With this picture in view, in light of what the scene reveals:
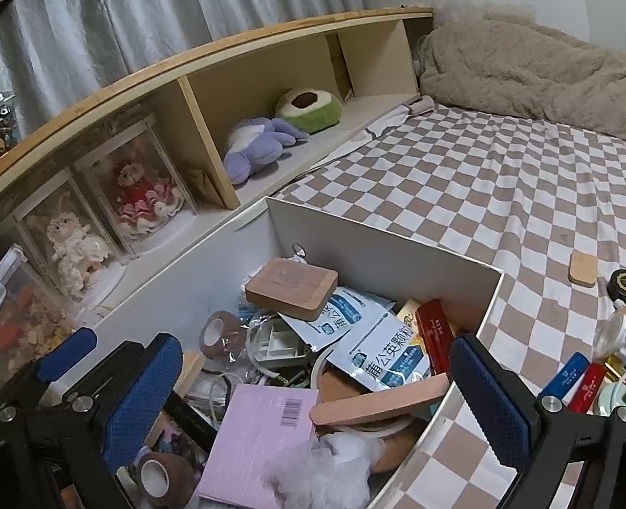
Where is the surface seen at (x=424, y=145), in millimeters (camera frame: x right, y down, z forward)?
(238, -231, 616)

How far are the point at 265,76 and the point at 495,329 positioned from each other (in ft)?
2.618

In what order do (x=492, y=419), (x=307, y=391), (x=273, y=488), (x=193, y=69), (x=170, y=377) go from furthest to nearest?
(x=193, y=69), (x=307, y=391), (x=273, y=488), (x=170, y=377), (x=492, y=419)

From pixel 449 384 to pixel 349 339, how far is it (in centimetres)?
8.9

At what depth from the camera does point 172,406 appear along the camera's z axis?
0.696 ft

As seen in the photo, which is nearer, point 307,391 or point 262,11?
point 307,391

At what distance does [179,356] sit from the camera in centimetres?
10.7

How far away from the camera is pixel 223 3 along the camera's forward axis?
649mm

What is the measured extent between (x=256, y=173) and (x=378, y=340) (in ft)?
1.634

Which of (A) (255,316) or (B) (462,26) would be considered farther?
(B) (462,26)

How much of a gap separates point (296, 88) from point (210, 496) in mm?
863

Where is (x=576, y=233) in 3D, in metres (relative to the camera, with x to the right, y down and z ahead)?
(0.382, -0.028, 0.341)

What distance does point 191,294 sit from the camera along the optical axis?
12.35 inches

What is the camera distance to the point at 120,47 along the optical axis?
513 millimetres

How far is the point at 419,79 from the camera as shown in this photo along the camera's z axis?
823 mm

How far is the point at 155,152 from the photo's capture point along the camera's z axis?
486 mm

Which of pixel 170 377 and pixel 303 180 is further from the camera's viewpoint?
pixel 303 180

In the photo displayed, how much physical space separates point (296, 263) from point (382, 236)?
9.8 centimetres

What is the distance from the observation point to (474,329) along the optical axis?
24.5cm

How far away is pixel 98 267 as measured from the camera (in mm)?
455

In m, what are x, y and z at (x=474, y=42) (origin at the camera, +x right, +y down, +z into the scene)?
(0.452, -0.594, 0.654)

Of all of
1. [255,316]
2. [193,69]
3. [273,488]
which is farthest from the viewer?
[193,69]

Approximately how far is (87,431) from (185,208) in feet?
1.830
